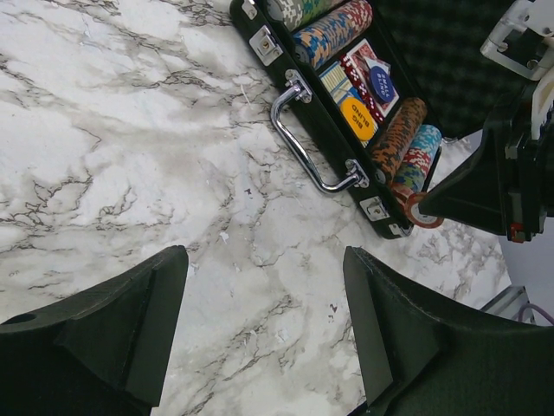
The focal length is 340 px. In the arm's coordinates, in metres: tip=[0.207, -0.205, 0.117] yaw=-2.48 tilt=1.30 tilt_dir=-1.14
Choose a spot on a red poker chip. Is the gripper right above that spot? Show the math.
Red poker chip: at (426, 221)
Going straight down, the gripper lands at: (167, 282)
Error right in the picture ≈ 0.231 m
Error up in the picture ≈ 0.074 m
Picture right, in the arm's axes = (cos(yaw), sin(yaw)) = (cos(-2.48), sin(-2.48)) = (-0.789, -0.614)
Picture up, in the arm's axes = (-sin(yaw), cos(yaw)) = (0.614, -0.789)
Move = error right × picture right + error up × picture up = 0.231 × (-0.789, -0.614) + 0.074 × (0.614, -0.789) = (-0.137, -0.200) m
New position = tip + move = (0.207, -0.205) + (-0.137, -0.200) = (0.070, -0.405) m
Distance to move = √((-0.137)² + (-0.200)²) = 0.242 m
Lined up (within 0.02 m)? 0.242 ≥ 0.02, so no
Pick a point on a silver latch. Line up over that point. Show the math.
Silver latch: at (266, 48)
Going straight down, the gripper lands at: (167, 282)
Error right in the picture ≈ 0.054 m
Error up in the picture ≈ 0.210 m
Picture right, in the arm's axes = (cos(yaw), sin(yaw)) = (cos(-2.48), sin(-2.48)) = (-0.789, -0.614)
Picture up, in the arm's axes = (-sin(yaw), cos(yaw)) = (0.614, -0.789)
Move = error right × picture right + error up × picture up = 0.054 × (-0.789, -0.614) + 0.210 × (0.614, -0.789) = (0.086, -0.199) m
New position = tip + move = (0.207, -0.205) + (0.086, -0.199) = (0.293, -0.404) m
Distance to move = √(0.086² + (-0.199)²) = 0.217 m
Lined up before the move (within 0.02 m)? 0.217 ≥ 0.02, so no
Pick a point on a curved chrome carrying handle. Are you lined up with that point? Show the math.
Curved chrome carrying handle: at (297, 91)
Going straight down, the gripper lands at: (167, 282)
Error right in the picture ≈ 0.088 m
Error up in the picture ≈ 0.178 m
Picture right, in the arm's axes = (cos(yaw), sin(yaw)) = (cos(-2.48), sin(-2.48)) = (-0.789, -0.614)
Picture up, in the arm's axes = (-sin(yaw), cos(yaw)) = (0.614, -0.789)
Move = error right × picture right + error up × picture up = 0.088 × (-0.789, -0.614) + 0.178 × (0.614, -0.789) = (0.040, -0.194) m
New position = tip + move = (0.207, -0.205) + (0.040, -0.194) = (0.247, -0.399) m
Distance to move = √(0.040² + (-0.194)²) = 0.198 m
Lined up (within 0.02 m)? 0.198 ≥ 0.02, so no
